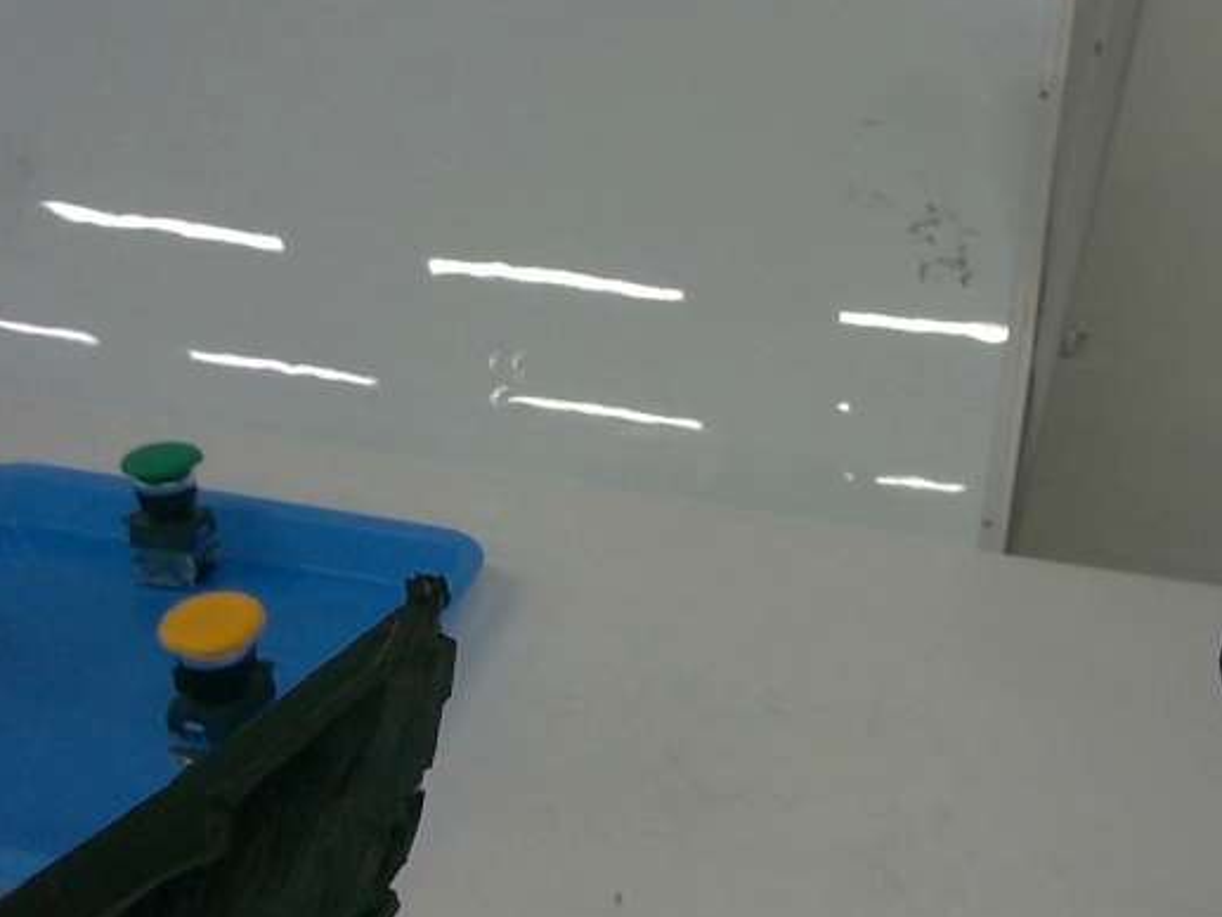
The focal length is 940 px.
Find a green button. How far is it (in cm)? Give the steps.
Location: (164, 462)
Endpoints: (121, 463), (197, 463)
Span in pixels = 197 − 121 = 76 px
Real span ≈ 3.8 cm
Distance = focal length × real span / span in pixels = 940 × 3.8 / 76 = 47.0 cm
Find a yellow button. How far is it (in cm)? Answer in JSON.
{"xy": [211, 627], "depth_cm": 37.8}
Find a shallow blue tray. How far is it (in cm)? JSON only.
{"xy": [55, 540], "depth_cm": 54.8}
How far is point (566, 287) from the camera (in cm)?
70.7
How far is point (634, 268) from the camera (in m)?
0.70
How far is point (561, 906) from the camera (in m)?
0.37
